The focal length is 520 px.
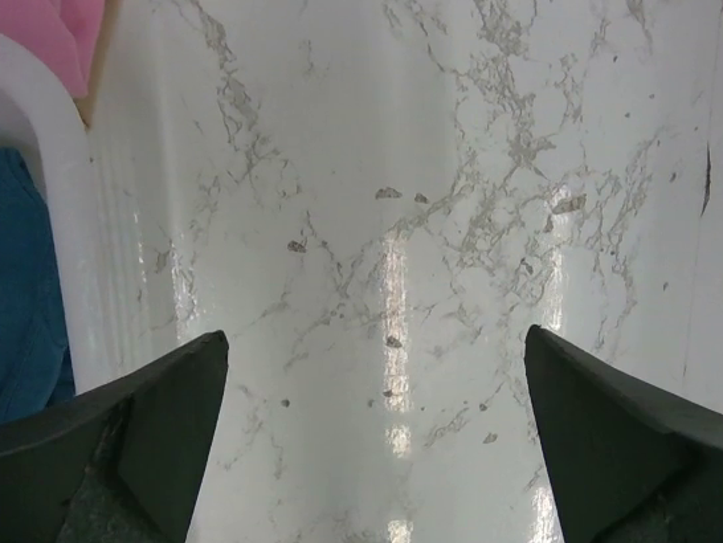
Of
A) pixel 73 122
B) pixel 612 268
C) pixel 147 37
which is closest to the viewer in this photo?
pixel 73 122

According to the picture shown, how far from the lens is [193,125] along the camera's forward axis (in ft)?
0.896

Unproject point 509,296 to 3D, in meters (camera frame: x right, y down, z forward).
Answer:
(0.097, 0.016, 0.339)

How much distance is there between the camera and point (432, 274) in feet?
1.057

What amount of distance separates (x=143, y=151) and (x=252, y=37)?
0.082 m

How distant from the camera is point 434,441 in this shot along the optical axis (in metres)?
0.344

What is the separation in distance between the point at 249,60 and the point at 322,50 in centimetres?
3.9

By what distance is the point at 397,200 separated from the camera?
30.8 cm

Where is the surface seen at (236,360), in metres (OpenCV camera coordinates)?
(-0.072, 0.051, 0.300)

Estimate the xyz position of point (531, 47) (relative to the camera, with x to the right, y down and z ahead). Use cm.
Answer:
(10.4, -13.7, 31.3)

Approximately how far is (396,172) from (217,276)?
4.64 inches

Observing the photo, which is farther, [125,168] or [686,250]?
[686,250]

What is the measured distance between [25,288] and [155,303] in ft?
0.209

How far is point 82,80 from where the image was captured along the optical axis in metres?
0.222

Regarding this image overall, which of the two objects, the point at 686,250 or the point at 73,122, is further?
the point at 686,250

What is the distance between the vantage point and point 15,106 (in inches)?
6.61

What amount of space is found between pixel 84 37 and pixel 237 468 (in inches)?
9.42

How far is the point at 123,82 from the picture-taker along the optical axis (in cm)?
26.1

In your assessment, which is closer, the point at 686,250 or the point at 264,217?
the point at 264,217

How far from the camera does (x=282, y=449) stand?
1.041ft

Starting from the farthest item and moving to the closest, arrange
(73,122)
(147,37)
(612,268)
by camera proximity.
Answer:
(612,268)
(147,37)
(73,122)

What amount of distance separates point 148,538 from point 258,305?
20.1 centimetres

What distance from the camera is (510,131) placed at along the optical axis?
1.047ft
